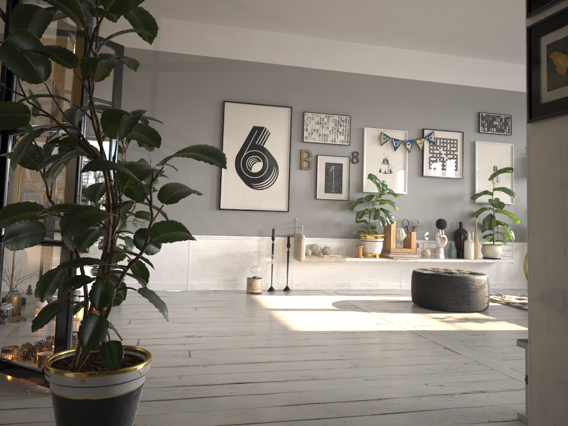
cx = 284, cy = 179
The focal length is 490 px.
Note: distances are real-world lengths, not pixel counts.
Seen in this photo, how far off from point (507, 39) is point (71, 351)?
572cm

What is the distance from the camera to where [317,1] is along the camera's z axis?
4.95 metres

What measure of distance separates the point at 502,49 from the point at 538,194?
16.5ft

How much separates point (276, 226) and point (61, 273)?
3859 millimetres

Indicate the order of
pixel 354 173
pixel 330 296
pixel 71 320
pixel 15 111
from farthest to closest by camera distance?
pixel 354 173 > pixel 330 296 > pixel 71 320 > pixel 15 111

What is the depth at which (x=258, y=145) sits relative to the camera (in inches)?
222

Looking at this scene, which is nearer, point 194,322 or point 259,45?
point 194,322

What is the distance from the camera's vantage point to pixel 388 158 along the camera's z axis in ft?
19.8

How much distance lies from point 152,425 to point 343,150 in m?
4.41

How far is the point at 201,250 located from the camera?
5418 mm

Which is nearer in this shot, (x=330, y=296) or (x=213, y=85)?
(x=330, y=296)

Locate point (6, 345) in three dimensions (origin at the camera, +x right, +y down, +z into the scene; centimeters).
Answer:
(-136, 81, 241)

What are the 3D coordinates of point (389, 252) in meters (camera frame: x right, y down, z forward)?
(1.22, 0.85, 5.69)

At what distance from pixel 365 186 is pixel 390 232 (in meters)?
0.63

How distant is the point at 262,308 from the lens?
4409 millimetres

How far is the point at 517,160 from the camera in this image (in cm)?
654

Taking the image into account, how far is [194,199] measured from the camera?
544 cm

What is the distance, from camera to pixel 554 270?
164cm

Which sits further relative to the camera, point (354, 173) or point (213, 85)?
point (354, 173)

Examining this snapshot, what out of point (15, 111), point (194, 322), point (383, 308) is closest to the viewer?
point (15, 111)

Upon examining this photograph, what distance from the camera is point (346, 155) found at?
5.93 metres

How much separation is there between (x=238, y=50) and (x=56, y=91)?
3518 mm

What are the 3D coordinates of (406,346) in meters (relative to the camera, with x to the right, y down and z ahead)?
(0.80, 1.09, 3.20)
